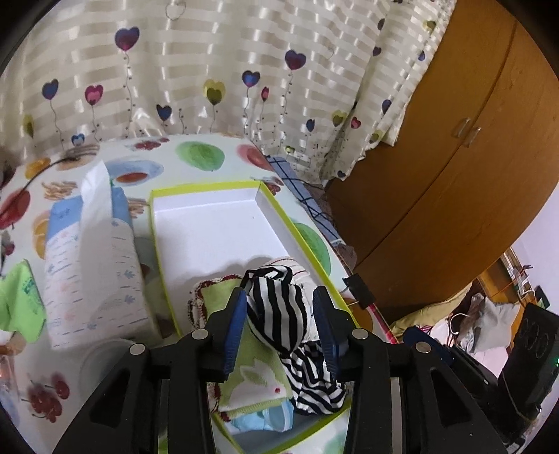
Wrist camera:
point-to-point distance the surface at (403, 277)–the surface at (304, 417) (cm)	86.4
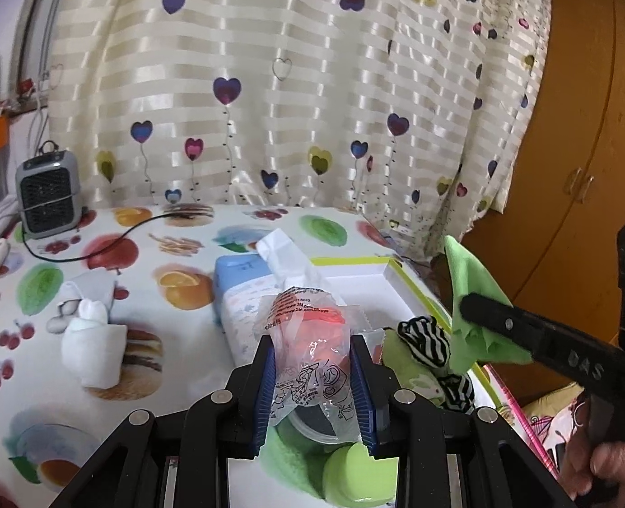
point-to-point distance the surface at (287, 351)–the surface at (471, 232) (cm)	107.1
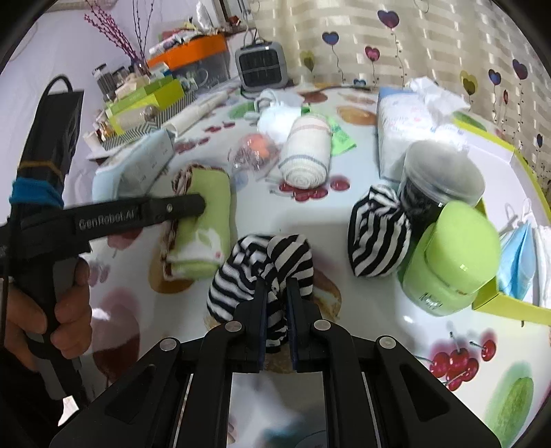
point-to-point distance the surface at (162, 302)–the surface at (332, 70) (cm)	66.2
